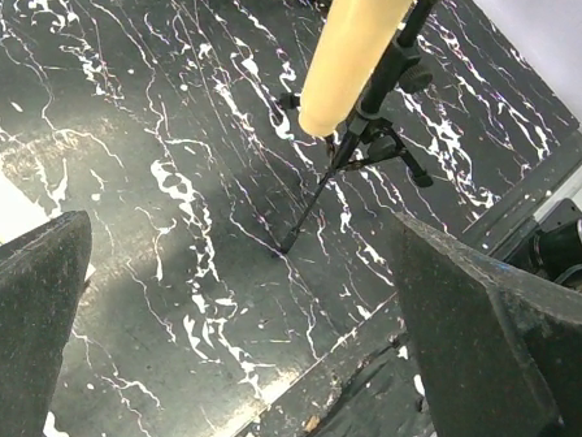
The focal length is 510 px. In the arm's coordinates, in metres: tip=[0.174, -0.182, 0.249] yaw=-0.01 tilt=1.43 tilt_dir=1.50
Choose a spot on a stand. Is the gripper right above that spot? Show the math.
Stand: at (400, 68)
Where the gripper would land: (104, 363)
Gap right in the picture ~ 0.140 m
Gap up in the picture ~ 0.165 m
Picture right, in the arm's axes = (cos(yaw), sin(yaw)) = (cos(-0.01), sin(-0.01)) = (1.000, -0.010)
Picture up, in the arm's axes = (-sin(yaw), cos(yaw)) = (0.010, 1.000)
Move = gap right * picture right + gap up * picture up = 0.140 * (1.000, -0.010) + 0.165 * (0.010, 1.000) = (0.142, 0.164) m
Goal = tip + move = (0.174, -0.182) + (0.142, 0.164) = (0.316, -0.018) m
Distance to move = sqrt(0.142**2 + 0.164**2) = 0.217 m
Lined up (within 0.02 m)? 0.217 >= 0.02, so no
